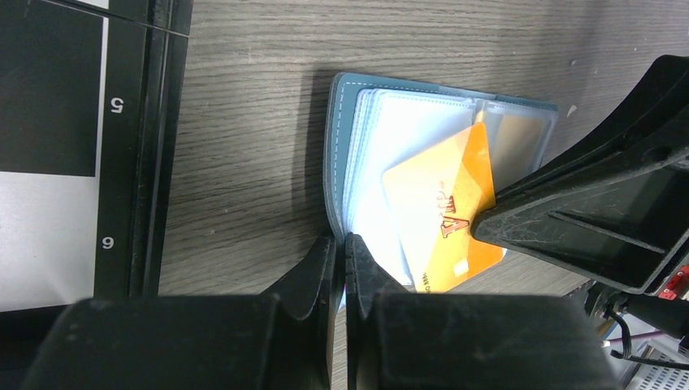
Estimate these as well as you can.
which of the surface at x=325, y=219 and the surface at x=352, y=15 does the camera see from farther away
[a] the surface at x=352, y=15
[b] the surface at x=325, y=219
b
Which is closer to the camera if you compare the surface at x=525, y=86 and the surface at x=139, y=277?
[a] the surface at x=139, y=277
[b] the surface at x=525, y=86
a
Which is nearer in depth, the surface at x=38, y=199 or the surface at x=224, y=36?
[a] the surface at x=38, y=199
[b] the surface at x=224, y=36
a
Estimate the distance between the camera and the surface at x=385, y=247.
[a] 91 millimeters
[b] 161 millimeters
b
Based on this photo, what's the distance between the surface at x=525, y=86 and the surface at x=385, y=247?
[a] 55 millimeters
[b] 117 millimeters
b
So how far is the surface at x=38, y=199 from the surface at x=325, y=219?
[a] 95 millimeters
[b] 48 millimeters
a
